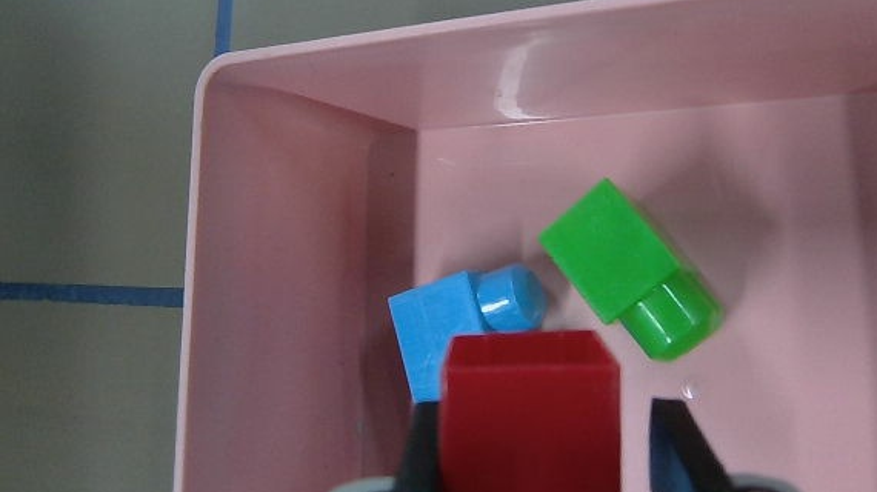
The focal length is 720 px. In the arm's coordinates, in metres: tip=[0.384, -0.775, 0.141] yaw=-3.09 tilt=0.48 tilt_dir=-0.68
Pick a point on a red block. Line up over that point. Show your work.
Red block: at (528, 443)
Spot straight below the gripper: (548, 440)
Error right in the image ≈ 0.008 m (measured in the arm's xy plane; from this camera angle, the point appears left of the landing spot)
Error up in the image ≈ 0.005 m
Image right, in the arm's axes = (cos(yaw), sin(yaw)) = (cos(-3.09), sin(-3.09)) = (-0.999, -0.052)
Image up, in the arm's axes = (-sin(yaw), cos(yaw)) = (0.052, -0.999)
Move = error right × image right + error up × image up = 0.008 × (-0.999, -0.052) + 0.005 × (0.052, -0.999) = (-0.008, -0.005) m
New position = tip + move = (0.384, -0.775) + (-0.008, -0.005) = (0.376, -0.780) m
Distance to move = √((-0.008)² + (-0.005)²) = 0.009 m
Lined up to begin with (within 0.02 m)? 0.009 < 0.02, so yes
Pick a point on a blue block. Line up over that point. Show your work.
Blue block: at (466, 302)
Spot straight below the gripper: (548, 440)
Error right in the image ≈ -0.063 m
Error up in the image ≈ 0.035 m
Image right, in the arm's axes = (cos(yaw), sin(yaw)) = (cos(-3.09), sin(-3.09)) = (-0.999, -0.052)
Image up, in the arm's axes = (-sin(yaw), cos(yaw)) = (0.052, -0.999)
Move = error right × image right + error up × image up = -0.063 × (-0.999, -0.052) + 0.035 × (0.052, -0.999) = (0.065, -0.032) m
New position = tip + move = (0.384, -0.775) + (0.065, -0.032) = (0.449, -0.807) m
Distance to move = √(0.065² + (-0.032)²) = 0.072 m
Lined up to begin with (within 0.02 m)? 0.072 ≥ 0.02, so no
